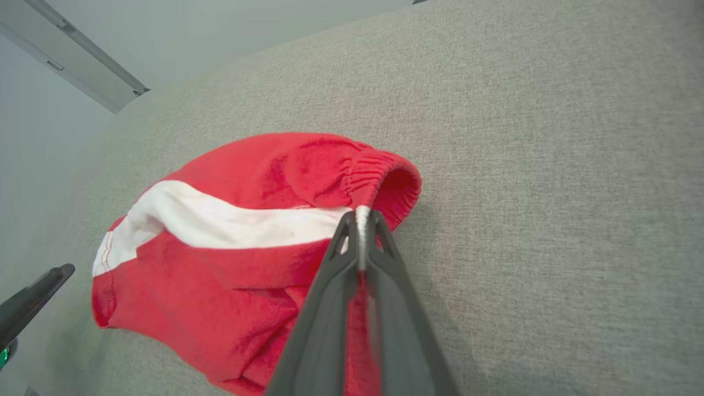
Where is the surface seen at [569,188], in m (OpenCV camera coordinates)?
(0.115, -0.004, 0.141)

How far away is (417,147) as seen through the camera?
0.19 m

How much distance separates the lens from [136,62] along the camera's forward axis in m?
0.88

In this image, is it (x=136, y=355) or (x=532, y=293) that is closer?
(x=532, y=293)

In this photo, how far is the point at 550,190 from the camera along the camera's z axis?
0.14 m

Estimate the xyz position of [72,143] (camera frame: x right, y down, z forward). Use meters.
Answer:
(-0.862, -0.164, 0.798)

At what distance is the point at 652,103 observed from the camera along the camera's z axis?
5.70 inches

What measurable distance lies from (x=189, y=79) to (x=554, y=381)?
567 mm

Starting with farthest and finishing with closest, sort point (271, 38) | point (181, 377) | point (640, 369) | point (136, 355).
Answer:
point (271, 38) > point (136, 355) > point (181, 377) > point (640, 369)

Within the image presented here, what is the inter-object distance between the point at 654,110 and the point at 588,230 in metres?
0.09

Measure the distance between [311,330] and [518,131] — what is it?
0.557 feet

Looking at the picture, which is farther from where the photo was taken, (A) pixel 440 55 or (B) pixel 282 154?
(A) pixel 440 55

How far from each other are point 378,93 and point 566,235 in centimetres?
16.7

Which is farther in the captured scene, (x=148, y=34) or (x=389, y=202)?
(x=148, y=34)

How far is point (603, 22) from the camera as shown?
7.29 inches

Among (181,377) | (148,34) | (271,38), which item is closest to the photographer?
(181,377)

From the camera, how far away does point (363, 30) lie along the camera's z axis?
0.31 meters

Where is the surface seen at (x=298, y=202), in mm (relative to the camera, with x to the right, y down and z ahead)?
(-25, 3, 125)

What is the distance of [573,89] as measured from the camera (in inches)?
6.55

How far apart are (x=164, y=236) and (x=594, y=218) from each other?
0.803ft

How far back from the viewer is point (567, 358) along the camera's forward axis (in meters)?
0.11

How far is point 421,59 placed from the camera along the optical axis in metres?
0.23

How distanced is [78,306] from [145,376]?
5.83 inches
